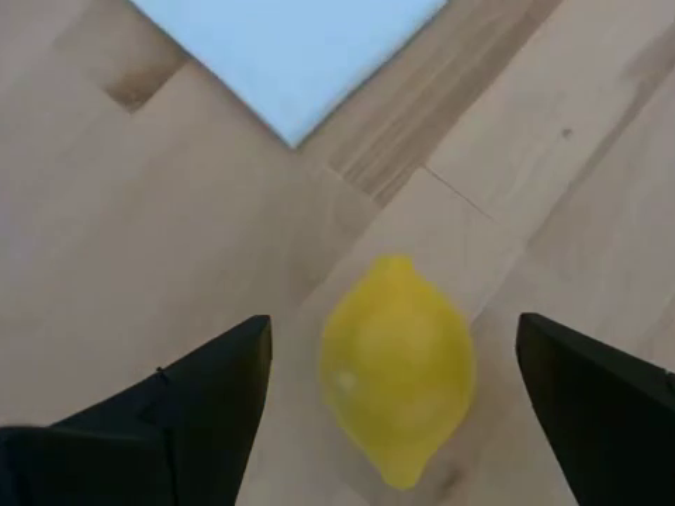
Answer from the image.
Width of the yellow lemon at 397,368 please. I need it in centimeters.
4.3 cm
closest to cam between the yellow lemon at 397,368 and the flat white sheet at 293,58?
the yellow lemon
